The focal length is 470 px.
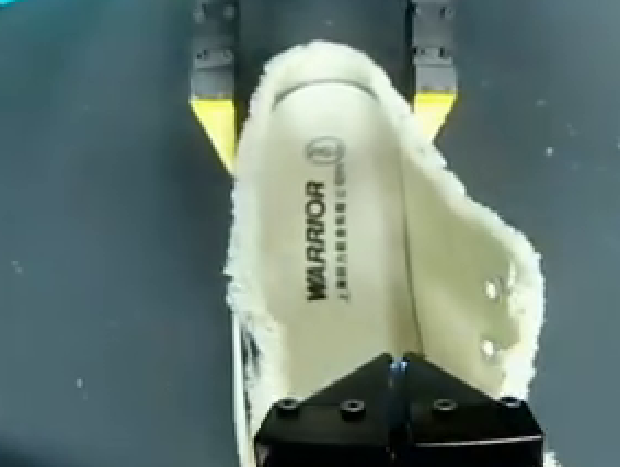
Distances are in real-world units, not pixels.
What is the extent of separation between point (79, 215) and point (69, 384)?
0.296ft

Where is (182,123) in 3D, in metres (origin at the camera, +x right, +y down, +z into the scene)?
(-0.070, -0.057, 0.239)

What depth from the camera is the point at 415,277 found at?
0.192 metres

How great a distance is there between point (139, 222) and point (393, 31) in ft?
0.573

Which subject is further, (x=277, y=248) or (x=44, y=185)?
(x=44, y=185)

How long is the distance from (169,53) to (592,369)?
11.54 inches

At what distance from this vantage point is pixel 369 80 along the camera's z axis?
19.6 centimetres

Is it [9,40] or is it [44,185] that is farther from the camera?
[9,40]

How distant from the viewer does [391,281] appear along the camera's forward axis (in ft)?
0.647

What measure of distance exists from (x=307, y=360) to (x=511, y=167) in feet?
0.468

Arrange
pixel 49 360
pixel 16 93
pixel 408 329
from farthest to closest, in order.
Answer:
pixel 16 93, pixel 49 360, pixel 408 329

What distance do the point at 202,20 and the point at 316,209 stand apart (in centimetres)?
10.0

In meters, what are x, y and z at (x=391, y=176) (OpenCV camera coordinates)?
(0.035, -0.025, 0.200)

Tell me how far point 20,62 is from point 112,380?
21.1 centimetres

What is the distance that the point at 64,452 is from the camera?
0.685 feet

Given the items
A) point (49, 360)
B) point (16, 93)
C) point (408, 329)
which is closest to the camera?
point (408, 329)

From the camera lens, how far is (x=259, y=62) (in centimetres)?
24.5

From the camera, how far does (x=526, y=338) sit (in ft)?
0.377

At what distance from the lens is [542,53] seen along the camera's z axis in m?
0.239

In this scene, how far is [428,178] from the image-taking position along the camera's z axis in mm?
160

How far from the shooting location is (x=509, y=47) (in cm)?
24.0

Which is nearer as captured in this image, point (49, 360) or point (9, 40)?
point (49, 360)

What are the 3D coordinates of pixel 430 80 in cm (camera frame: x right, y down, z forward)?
(5.3, -6.9, 19.6)
